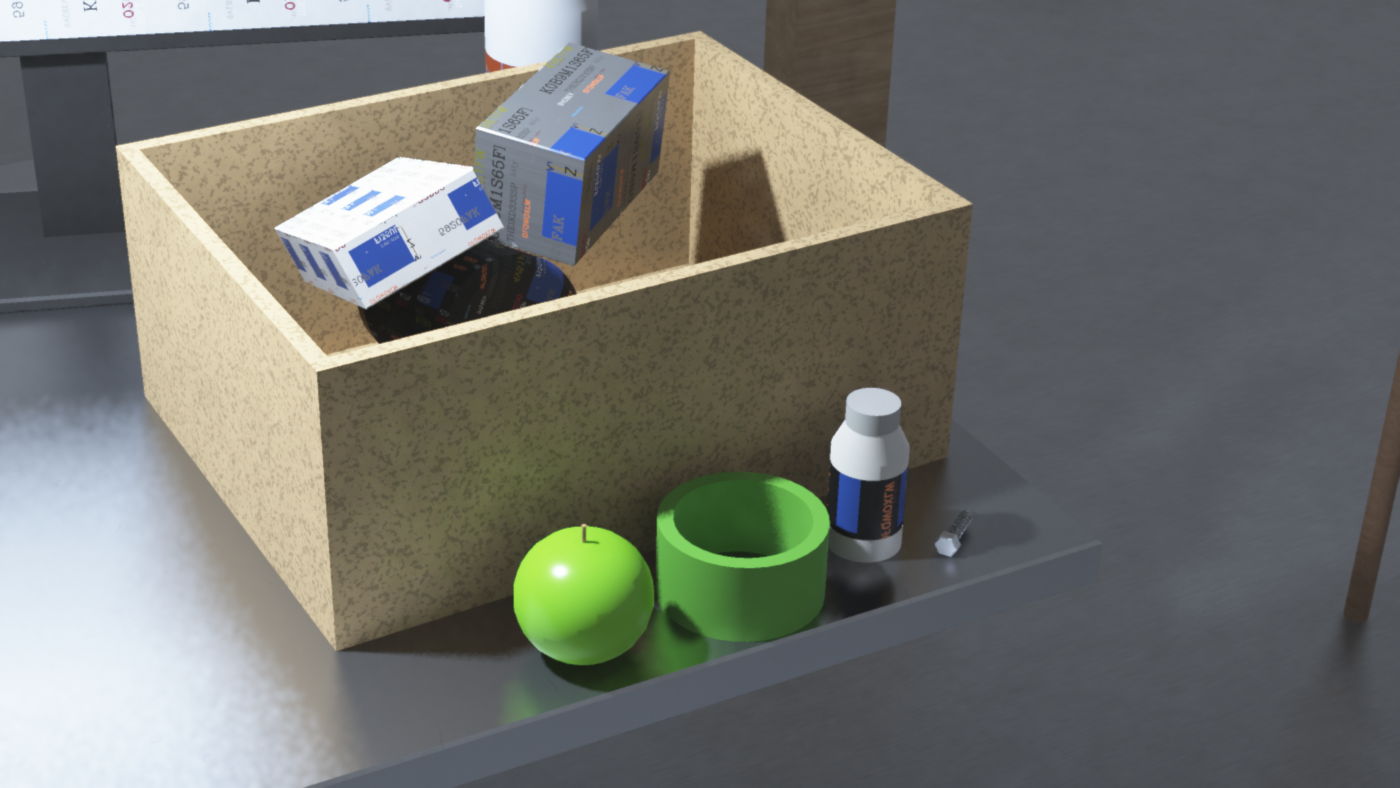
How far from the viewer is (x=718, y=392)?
1.232 m

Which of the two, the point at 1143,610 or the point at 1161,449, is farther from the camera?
the point at 1161,449

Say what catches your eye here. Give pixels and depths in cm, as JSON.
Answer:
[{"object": "bottle", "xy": [868, 478], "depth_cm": 122.8}]

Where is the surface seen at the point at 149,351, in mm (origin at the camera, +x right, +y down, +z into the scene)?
(-335, -26, 1355)

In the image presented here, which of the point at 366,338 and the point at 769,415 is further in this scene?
the point at 366,338

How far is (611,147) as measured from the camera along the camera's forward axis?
51.24 inches

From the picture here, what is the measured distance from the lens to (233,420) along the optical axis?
1233 millimetres

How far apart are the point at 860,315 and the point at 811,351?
3.6 cm

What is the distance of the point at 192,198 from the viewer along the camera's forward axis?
1335mm

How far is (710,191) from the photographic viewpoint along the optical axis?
59.41 inches

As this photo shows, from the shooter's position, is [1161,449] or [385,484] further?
[1161,449]

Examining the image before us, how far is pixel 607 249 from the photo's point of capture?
1518 mm

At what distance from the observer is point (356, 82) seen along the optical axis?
3.810 meters

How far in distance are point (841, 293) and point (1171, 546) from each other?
1.513 meters

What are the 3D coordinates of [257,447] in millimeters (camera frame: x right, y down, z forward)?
(-239, 29, 1206)

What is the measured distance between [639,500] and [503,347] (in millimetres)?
145

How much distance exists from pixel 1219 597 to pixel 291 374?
1.677 meters

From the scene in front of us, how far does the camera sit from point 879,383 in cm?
129.6
